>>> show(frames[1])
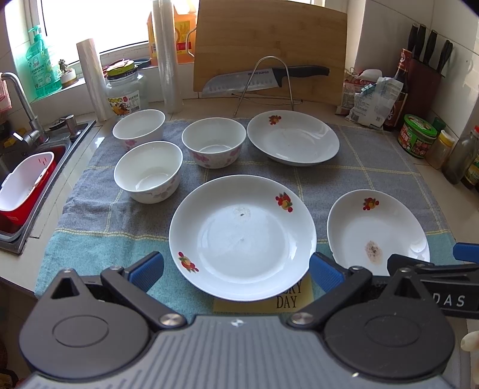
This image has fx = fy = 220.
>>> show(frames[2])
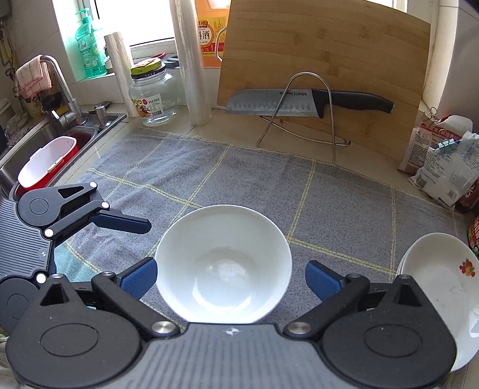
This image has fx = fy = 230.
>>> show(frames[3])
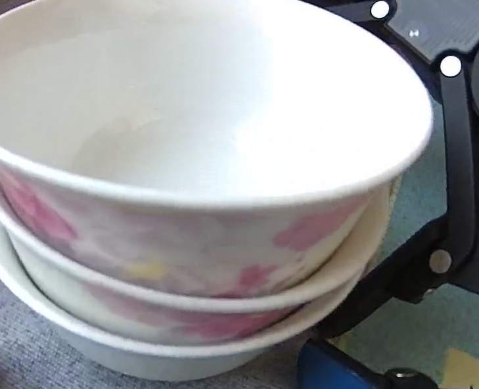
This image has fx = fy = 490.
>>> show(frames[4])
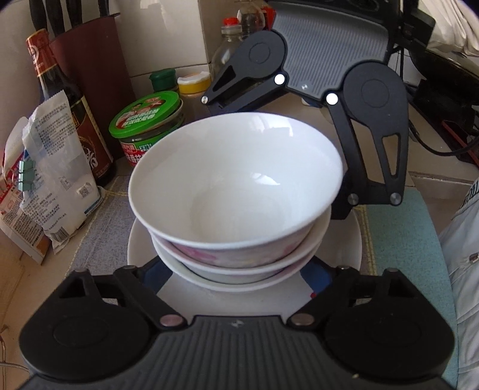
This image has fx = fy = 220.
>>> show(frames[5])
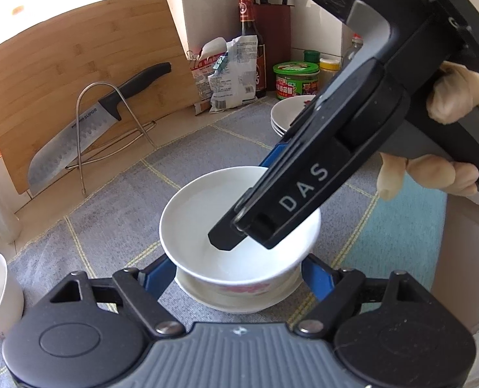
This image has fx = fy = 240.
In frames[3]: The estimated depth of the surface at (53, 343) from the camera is 5.6 inches.
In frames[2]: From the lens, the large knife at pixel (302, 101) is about 13.4 inches away.
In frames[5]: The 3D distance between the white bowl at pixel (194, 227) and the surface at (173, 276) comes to 2.0 inches.
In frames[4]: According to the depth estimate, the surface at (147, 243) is 6.6 inches from the camera.
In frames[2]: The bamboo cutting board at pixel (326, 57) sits 11.8 inches from the camera.
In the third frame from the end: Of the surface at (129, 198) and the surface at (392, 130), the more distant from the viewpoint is the surface at (392, 130).
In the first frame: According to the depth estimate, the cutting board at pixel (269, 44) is 16.1 inches from the camera.
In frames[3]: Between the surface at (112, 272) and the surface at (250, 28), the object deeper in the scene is the surface at (250, 28).
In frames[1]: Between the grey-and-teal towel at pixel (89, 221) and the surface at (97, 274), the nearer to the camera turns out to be the surface at (97, 274).
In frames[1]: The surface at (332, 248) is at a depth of 10.0 inches.
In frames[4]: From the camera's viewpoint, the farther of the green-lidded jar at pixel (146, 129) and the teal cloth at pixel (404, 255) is the green-lidded jar.
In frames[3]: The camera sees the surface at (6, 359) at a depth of 5.3 inches.
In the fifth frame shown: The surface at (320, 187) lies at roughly 3.0 inches from the camera.
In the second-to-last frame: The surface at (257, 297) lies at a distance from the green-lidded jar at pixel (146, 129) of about 8.1 inches.
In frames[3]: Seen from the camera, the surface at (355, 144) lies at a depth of 4.8 inches.
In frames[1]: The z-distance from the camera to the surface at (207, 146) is 16.0 inches.
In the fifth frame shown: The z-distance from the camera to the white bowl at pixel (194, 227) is 7.1 inches.
